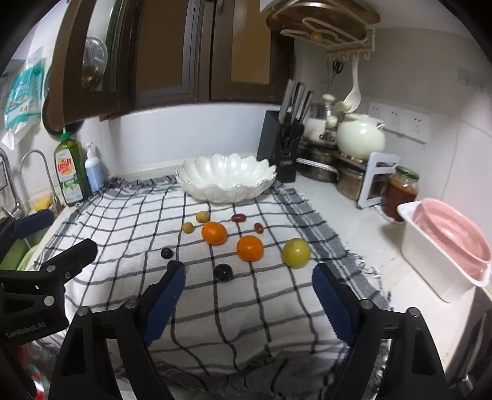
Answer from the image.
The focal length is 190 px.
**Fingers open to 2 cm. Is the green fruit at (296, 252) narrow enough for them?**
no

**depth check: moving the cream pot at (359, 135) to the green fruit at (296, 252), does it go closer to the camera or farther from it?**
closer

**Look at the green fruit at (296, 252). Is the white scalloped bowl at (219, 178) farther from the camera than that, or closer?**
farther

